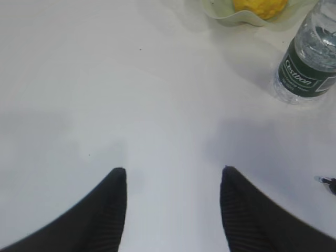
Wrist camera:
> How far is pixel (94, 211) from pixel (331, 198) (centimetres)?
about 28.0 cm
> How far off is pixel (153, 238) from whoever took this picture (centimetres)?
about 27.8 cm
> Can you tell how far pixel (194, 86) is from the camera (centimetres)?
about 33.6 cm
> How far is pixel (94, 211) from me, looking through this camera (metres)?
about 0.081 m
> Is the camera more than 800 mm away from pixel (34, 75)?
no
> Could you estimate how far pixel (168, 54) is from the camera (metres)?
about 0.358 m
